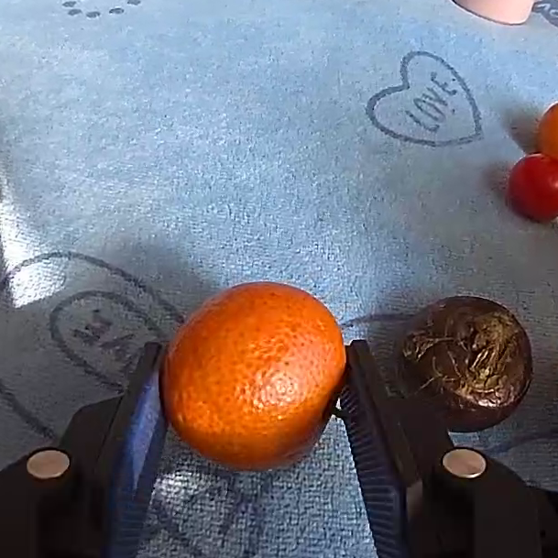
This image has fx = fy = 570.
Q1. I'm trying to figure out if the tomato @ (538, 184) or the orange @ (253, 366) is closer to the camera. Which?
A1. the orange

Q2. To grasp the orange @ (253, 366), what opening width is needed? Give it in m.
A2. Somewhere near 0.033 meters.

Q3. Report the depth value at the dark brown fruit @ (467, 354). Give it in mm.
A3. That's 141 millimeters.

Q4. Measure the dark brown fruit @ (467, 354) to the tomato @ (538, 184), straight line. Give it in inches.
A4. That's roughly 3.9 inches.

